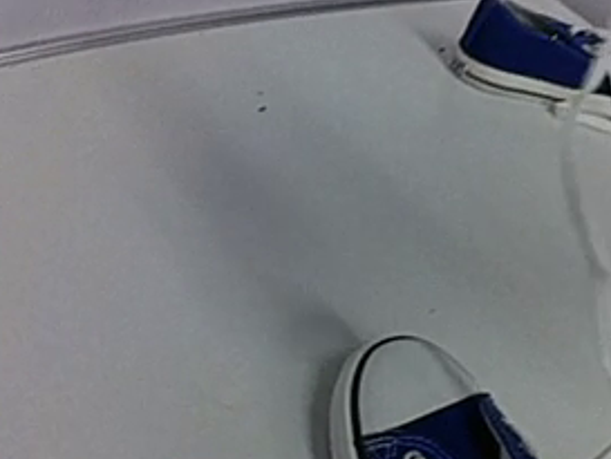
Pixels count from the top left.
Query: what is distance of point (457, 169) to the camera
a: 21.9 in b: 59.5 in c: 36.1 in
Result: a
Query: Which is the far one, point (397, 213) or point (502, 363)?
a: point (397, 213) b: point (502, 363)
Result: a
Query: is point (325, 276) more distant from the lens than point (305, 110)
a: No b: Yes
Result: a
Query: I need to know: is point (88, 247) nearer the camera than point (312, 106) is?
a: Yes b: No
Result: a
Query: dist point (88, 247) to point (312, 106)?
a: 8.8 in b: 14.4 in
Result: a
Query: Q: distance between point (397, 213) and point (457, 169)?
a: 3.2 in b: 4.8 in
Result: a
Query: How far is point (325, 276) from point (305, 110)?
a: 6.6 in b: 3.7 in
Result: a
